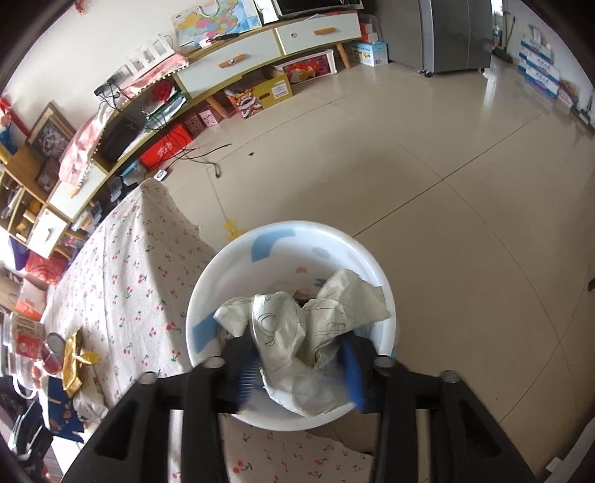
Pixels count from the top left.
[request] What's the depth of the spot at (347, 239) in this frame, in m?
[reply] Its depth is about 0.197 m.
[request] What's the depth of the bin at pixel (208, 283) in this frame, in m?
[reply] Its depth is about 0.217 m.
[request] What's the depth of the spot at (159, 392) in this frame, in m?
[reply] Its depth is about 0.058 m.
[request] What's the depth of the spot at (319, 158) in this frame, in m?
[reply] Its depth is about 0.668 m.
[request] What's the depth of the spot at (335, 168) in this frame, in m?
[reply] Its depth is about 0.635 m.
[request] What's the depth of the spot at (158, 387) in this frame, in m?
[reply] Its depth is about 0.060 m.
